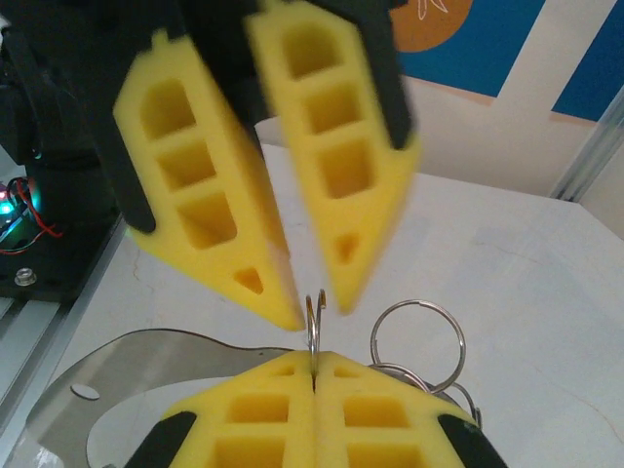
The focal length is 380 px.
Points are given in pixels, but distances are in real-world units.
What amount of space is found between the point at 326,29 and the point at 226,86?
0.144ft

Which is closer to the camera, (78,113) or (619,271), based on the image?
(78,113)

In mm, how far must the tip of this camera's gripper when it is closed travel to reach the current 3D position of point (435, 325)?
285

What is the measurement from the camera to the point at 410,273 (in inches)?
15.95

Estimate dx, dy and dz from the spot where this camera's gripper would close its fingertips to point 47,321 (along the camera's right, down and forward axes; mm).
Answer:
(-185, 27, 171)

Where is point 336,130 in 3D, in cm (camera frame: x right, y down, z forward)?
(0.5, -2.0, 7.4)

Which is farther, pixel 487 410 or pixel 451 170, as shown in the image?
pixel 451 170

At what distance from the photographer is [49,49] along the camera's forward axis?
0.08m

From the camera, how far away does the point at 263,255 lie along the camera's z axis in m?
0.08

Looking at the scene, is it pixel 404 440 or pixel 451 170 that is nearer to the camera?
pixel 404 440

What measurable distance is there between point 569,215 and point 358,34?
705mm

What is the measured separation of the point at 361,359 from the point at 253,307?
242mm

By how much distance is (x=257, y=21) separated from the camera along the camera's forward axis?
0.07m

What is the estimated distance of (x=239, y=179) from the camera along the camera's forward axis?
76 mm

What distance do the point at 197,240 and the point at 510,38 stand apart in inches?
26.10

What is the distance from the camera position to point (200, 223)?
8.4 cm

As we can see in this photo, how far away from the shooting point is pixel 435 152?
681 millimetres

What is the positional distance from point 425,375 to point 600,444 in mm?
136

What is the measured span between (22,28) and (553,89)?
2.438 ft

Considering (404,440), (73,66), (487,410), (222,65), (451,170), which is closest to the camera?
(404,440)

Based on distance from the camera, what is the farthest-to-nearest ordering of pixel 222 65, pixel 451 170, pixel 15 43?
pixel 451 170 → pixel 15 43 → pixel 222 65

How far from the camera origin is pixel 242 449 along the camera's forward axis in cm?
6.0

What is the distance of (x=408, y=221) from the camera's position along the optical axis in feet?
1.61

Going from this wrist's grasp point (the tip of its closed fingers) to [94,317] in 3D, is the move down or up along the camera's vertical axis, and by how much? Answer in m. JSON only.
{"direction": "down", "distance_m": 0.026}

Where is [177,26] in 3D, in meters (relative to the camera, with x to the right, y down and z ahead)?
(-0.027, -0.042, 0.077)

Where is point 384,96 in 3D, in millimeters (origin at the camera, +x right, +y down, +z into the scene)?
(14, -27, 74)

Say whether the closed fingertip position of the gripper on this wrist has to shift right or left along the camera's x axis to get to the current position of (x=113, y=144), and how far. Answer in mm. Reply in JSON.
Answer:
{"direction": "left", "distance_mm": 42}
